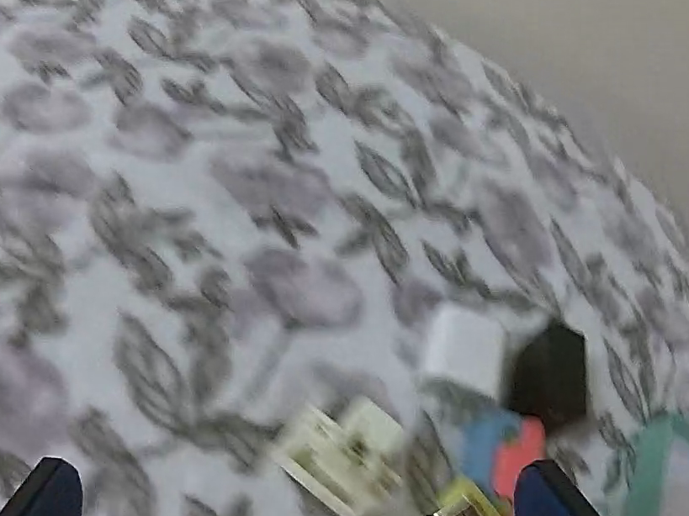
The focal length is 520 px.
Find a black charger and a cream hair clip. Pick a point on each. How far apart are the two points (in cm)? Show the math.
Black charger: pixel (550, 370), depth ~ 22.9 cm
Cream hair clip: pixel (344, 454), depth ~ 18.7 cm
Difference across the image ~ 10.9 cm
Depth difference = 22.9 - 18.7 = 4.2 cm
Total distance = sqrt(difference across the image**2 + depth difference**2) = sqrt(10.9**2 + 4.2**2) = 11.7 cm
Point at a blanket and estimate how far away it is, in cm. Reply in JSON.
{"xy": [45, 244], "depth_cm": 24.2}
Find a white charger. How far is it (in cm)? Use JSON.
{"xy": [462, 349], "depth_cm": 23.9}
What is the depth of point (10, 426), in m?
0.20
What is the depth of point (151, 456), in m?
0.21
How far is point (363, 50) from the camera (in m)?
0.38
